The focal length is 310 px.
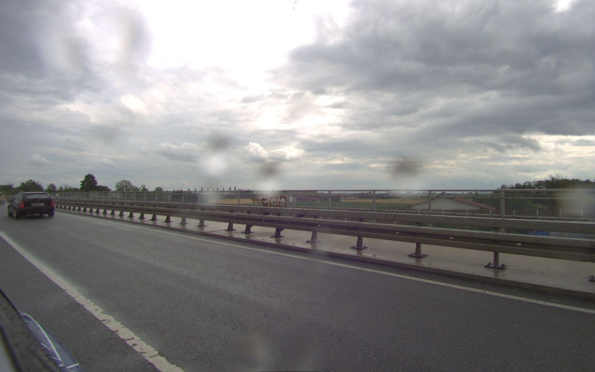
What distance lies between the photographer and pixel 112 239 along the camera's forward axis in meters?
9.15

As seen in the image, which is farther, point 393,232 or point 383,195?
point 383,195

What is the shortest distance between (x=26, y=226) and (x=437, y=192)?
1622 cm

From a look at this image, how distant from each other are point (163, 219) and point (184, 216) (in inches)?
130

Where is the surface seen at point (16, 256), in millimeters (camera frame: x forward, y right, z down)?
(7004, -6251, 1579)

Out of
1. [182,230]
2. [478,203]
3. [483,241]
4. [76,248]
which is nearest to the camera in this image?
[483,241]

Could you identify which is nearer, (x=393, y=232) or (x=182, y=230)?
(x=393, y=232)

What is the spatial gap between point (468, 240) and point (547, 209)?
355 centimetres

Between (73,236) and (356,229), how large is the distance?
29.2 feet

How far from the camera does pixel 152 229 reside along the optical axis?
11.4 metres

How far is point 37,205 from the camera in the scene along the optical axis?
15143mm

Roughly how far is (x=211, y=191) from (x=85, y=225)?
229 inches

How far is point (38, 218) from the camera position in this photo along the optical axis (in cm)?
1761

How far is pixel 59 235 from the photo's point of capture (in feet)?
33.6

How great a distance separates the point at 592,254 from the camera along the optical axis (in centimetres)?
429

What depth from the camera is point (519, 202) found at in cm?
764

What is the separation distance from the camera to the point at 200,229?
1063 cm

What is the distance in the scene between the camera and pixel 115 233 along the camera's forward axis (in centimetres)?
1056

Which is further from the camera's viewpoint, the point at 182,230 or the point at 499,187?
the point at 182,230

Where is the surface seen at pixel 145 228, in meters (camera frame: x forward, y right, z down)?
(11.66, -5.57, 1.60)

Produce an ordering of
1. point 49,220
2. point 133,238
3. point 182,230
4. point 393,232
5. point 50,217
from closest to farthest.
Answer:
point 393,232, point 133,238, point 182,230, point 49,220, point 50,217

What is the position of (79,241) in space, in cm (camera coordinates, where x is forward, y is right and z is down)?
(899, -622, 159)

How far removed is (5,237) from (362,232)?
11.2 meters
